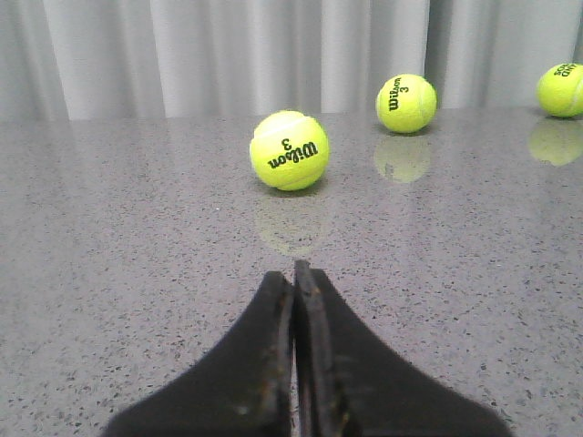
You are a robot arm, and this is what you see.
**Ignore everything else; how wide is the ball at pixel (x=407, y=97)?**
0.067 meters

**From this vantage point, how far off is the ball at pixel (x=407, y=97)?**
0.500 meters

